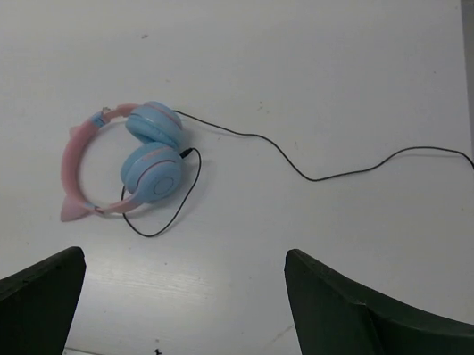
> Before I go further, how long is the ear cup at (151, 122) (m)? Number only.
0.080
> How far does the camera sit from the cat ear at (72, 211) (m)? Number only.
0.558
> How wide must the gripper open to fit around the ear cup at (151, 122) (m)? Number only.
0.056
